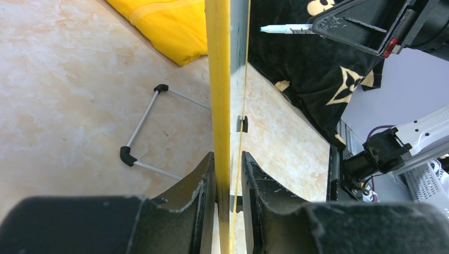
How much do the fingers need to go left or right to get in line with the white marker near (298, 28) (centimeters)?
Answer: Approximately 7.8 centimeters right.
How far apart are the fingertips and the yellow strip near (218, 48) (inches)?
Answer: Looks like 3.4 inches.
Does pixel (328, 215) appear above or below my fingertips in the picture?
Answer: In the picture, pixel (328, 215) is below the fingertips.
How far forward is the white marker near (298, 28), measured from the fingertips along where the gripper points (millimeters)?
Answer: About 169 millimeters along the axis.
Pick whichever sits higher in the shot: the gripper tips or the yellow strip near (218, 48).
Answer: In the shot, the yellow strip near (218, 48) appears higher than the gripper tips.
